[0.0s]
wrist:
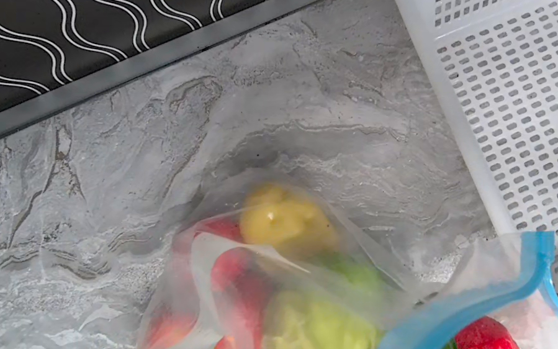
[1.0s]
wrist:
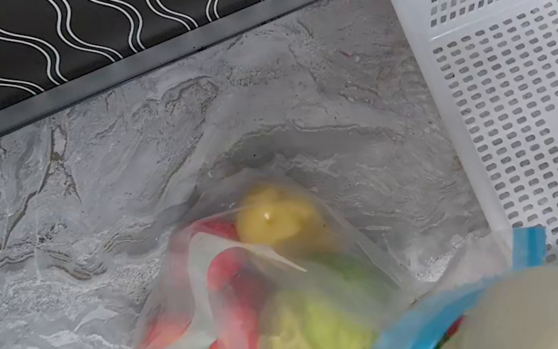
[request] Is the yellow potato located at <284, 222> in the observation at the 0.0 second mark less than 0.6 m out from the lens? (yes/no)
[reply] Yes.
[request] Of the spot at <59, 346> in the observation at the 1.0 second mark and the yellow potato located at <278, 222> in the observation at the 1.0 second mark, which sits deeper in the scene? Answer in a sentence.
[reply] From the camera's viewpoint, the farther of the spot at <59, 346> in the observation at the 1.0 second mark and the yellow potato located at <278, 222> in the observation at the 1.0 second mark is the spot at <59, 346> in the observation at the 1.0 second mark.
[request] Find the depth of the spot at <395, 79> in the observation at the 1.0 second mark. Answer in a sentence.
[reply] The z-distance from the camera to the spot at <395, 79> in the observation at the 1.0 second mark is 0.408 m.
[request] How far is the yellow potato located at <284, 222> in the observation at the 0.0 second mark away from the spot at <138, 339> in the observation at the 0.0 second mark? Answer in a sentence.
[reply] Between the yellow potato located at <284, 222> in the observation at the 0.0 second mark and the spot at <138, 339> in the observation at the 0.0 second mark, the distance is 0.162 m.
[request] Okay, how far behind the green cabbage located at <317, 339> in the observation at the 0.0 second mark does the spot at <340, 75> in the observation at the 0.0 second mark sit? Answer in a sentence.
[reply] The front-to-back separation from the green cabbage located at <317, 339> in the observation at the 0.0 second mark back to the spot at <340, 75> in the observation at the 0.0 second mark is 0.126 m.
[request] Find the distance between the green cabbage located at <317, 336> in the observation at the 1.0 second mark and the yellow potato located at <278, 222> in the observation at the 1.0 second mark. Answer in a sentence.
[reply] The distance from the green cabbage located at <317, 336> in the observation at the 1.0 second mark to the yellow potato located at <278, 222> in the observation at the 1.0 second mark is 0.092 m.
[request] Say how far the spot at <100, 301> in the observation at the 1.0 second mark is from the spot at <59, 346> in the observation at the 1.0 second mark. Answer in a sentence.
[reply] The estimated distance from the spot at <59, 346> in the observation at the 1.0 second mark to the spot at <100, 301> in the observation at the 1.0 second mark is 0.046 m.
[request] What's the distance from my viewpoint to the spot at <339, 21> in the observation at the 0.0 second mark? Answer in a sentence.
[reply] The distance from the camera to the spot at <339, 21> in the observation at the 0.0 second mark comes out to 0.435 m.
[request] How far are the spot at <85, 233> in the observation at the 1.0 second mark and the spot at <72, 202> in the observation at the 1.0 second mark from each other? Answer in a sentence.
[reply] As the crow flies, the spot at <85, 233> in the observation at the 1.0 second mark to the spot at <72, 202> in the observation at the 1.0 second mark is 0.031 m.
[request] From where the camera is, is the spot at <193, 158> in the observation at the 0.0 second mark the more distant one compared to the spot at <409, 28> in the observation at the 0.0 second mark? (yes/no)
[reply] Yes.
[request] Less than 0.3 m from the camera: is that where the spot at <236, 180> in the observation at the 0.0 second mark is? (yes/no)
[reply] No.
